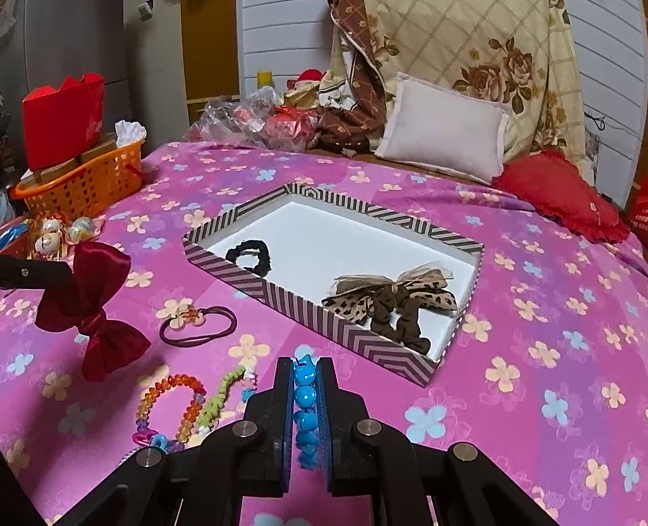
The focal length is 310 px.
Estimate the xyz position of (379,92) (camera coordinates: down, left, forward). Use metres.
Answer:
(-0.600, -0.205, 0.961)

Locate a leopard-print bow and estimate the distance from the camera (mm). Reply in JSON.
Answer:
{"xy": [390, 304], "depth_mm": 288}

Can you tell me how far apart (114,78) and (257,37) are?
0.689m

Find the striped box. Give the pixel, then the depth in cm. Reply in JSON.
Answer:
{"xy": [310, 319], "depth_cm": 28.8}

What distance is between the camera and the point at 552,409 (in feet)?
0.705

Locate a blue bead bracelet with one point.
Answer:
(305,395)

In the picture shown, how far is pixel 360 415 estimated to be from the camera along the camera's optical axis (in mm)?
80

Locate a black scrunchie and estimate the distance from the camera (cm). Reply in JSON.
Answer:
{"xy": [249, 254], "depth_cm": 39.8}

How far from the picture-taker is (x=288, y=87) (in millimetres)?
1158

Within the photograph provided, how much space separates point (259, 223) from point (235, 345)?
0.238 metres

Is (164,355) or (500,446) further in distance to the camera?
(164,355)

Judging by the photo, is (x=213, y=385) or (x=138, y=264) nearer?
(x=213, y=385)

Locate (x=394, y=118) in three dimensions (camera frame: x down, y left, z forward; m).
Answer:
(-0.490, -0.245, 0.957)

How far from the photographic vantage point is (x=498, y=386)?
242mm

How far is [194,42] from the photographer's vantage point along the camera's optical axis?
1.141 meters

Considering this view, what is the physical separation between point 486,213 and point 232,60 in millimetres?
1250

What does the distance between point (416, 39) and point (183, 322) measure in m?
1.118

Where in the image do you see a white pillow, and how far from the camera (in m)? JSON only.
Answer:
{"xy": [441, 143], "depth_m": 0.867}

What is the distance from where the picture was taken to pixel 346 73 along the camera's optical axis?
3.107 feet

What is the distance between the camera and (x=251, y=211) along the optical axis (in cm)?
46.1

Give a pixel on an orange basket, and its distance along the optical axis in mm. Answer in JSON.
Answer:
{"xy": [88, 183], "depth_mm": 481}

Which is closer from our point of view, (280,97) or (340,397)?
(340,397)

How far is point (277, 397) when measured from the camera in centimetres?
8.8
